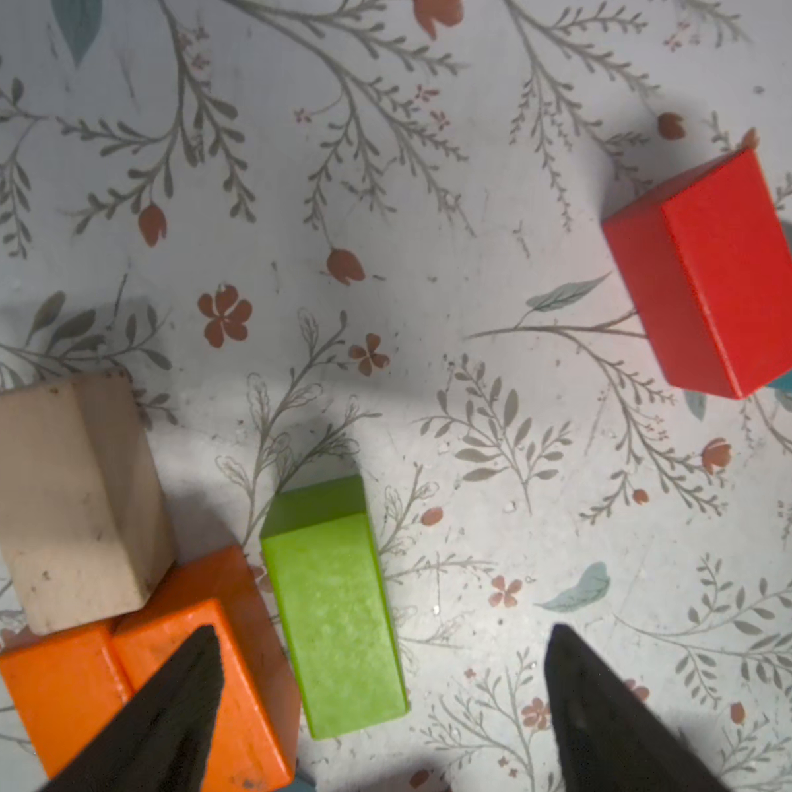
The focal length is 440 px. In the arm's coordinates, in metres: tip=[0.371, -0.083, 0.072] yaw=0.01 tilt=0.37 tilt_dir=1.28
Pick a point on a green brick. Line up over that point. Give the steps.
Green brick: at (330, 602)
Going straight down, the gripper lands at: (370, 580)
Gap right in the picture ≈ -0.011 m
Gap up in the picture ≈ -0.005 m
Picture right, in the arm's axes = (cos(yaw), sin(yaw)) = (cos(0.01), sin(0.01)) = (1.000, 0.010)
Picture up, in the arm's axes = (-sin(yaw), cos(yaw)) = (-0.010, 1.000)
Move = gap right × picture right + gap up × picture up = -0.011 × (1.000, 0.010) + (-0.005) × (-0.010, 1.000) = (-0.011, -0.005) m
Target = tip + move = (0.371, -0.083) + (-0.011, -0.005) = (0.360, -0.088) m
Distance to move = √((-0.011)² + (-0.005)²) = 0.012 m
Lined up before moving (within 0.02 m)? 0.012 < 0.02, so yes
